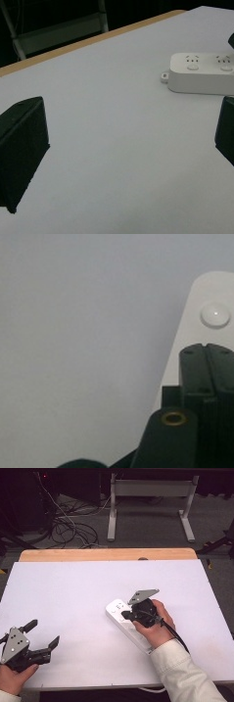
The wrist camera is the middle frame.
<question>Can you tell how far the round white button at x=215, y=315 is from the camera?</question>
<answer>~14.7 cm</answer>
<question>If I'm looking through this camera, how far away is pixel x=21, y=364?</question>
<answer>~18.9 cm</answer>
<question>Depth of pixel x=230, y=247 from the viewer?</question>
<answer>~21.2 cm</answer>
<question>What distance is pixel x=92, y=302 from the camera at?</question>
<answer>~20.4 cm</answer>
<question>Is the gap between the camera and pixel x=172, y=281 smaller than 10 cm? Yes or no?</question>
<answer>No</answer>
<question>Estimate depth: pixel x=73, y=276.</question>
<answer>~21.8 cm</answer>
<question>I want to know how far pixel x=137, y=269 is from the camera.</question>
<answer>~21.3 cm</answer>
